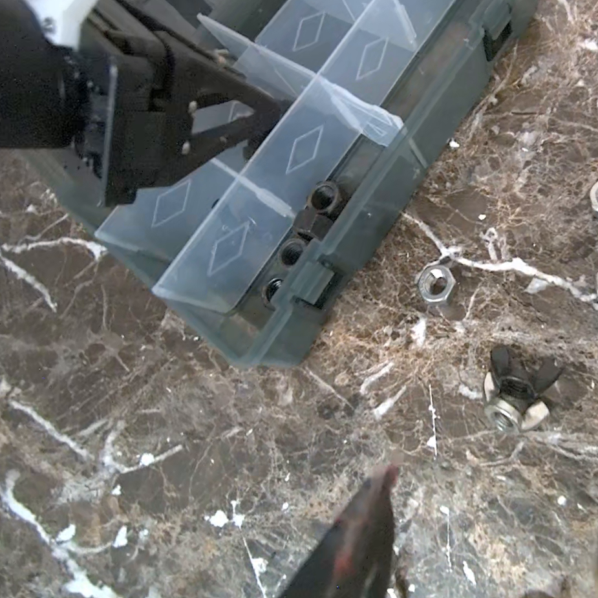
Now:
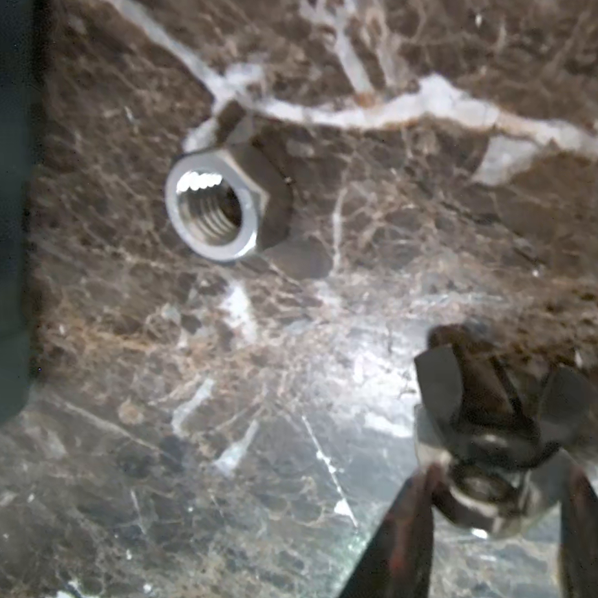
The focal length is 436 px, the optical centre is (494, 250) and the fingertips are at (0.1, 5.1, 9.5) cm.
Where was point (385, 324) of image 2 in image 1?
[480, 342]
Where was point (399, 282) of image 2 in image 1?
[489, 325]
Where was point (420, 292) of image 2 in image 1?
[497, 330]
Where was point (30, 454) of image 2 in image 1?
[269, 401]
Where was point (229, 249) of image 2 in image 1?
[436, 297]
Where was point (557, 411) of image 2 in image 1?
[545, 377]
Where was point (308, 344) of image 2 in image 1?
[444, 349]
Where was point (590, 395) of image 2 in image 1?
[558, 378]
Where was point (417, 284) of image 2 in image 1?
[497, 326]
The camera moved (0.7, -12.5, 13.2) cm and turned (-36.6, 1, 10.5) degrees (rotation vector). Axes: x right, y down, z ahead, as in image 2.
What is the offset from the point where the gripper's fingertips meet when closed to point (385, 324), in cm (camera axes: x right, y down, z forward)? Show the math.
In image 1: (480, 342)
Lens distortion: small
With the camera's turn undone = (480, 342) rotated by (36.6, -1, -10.5) degrees = (461, 53)
Parallax in y = 53 - 324 = -271 px
Pixels from centre = 53 - 250 = -197 px
Depth = (focal length · move down - pixels from centre · move ahead) / parallax = (436 · (-12.5) - (-197) · 13.2) / (-271) = (-5450 - (-2600.4)) / (-271) = -2849.6 / (-271) = 10.5 cm
Right of the camera = (x - centre x) · depth / focal length = (385 - 494) · 10.5 / 436 = -2.6 cm
Down from the camera = (y - centre y) · depth / focal length = (324 - 250) · 10.5 / 436 = 1.8 cm
From the fingertips = (right, down, depth) - fingertips = (-2.6, 1.8, 10.5) - (0.1, 5.1, 9.5) = (-2.7, -3.3, 1.0) cm
Between the fingers? no
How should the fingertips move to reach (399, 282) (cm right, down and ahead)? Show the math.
In image 1: (489, 325)
Lens distortion: small
With the camera's turn undone = (489, 325) rotated by (36.6, -1, -10.5) degrees = (467, 32)
Parallax in y = 32 - 282 = -250 px
Pixels from centre = 32 - 250 = -218 px
Depth = (focal length · move down - pixels from centre · move ahead) / parallax = (436 · (-12.5) - (-218) · 13.2) / (-250) = (-5450 - (-2877.6)) / (-250) = -2572.4 / (-250) = 10.3 cm
Right of the camera = (x - centre x) · depth / focal length = (399 - 494) · 10.3 / 436 = -2.2 cm
Down from the camera = (y - centre y) · depth / focal length = (282 - 250) · 10.3 / 436 = 0.8 cm
From the fingertips = (right, down, depth) - fingertips = (-2.2, 0.8, 10.3) - (0.1, 5.1, 9.5) = (-2.3, -4.3, 0.8) cm
Between the fingers? no
